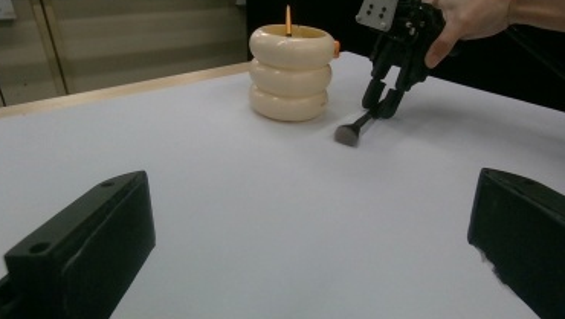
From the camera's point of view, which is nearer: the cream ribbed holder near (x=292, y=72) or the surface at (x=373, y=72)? cream ribbed holder near (x=292, y=72)
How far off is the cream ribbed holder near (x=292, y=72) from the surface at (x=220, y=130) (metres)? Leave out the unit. 0.104
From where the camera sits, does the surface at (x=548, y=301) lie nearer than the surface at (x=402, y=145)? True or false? true
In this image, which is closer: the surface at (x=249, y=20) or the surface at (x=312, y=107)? surface at (x=312, y=107)
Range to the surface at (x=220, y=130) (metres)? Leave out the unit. 0.375
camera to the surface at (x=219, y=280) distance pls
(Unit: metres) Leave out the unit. 0.205
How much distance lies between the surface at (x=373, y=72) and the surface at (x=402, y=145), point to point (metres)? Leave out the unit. 0.116
